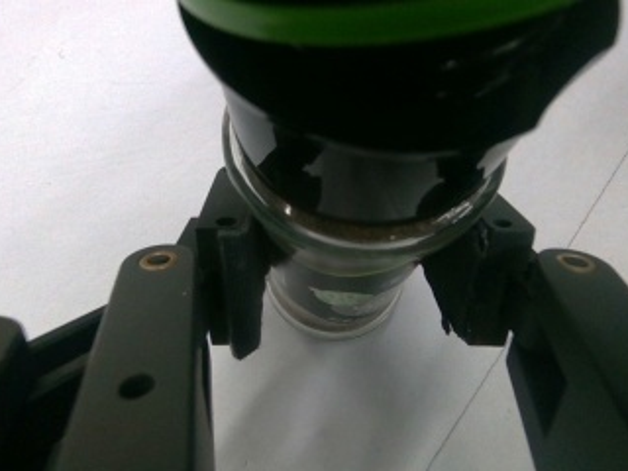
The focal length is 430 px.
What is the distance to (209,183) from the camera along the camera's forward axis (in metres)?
0.147

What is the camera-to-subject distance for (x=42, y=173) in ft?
0.484

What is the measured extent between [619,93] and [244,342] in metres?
0.178

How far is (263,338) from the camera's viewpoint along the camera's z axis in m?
0.127

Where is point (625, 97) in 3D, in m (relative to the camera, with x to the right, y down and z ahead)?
(0.121, -0.054, 0.164)

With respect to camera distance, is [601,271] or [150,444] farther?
[601,271]

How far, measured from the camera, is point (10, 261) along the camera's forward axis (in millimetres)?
135

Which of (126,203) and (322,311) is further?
(126,203)

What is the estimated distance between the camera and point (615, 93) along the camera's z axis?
0.540 feet

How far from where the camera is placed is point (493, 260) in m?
0.062

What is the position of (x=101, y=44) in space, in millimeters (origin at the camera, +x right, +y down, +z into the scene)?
(-86, -77, 171)

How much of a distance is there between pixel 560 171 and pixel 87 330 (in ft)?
0.509

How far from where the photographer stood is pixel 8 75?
0.537ft

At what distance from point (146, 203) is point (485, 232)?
0.116m

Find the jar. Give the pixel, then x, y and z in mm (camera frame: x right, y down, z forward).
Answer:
(362, 185), at (5, -5, 43)

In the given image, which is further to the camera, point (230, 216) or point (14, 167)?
point (14, 167)

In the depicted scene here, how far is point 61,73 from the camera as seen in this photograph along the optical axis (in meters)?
0.164

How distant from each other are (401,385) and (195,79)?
0.435 ft
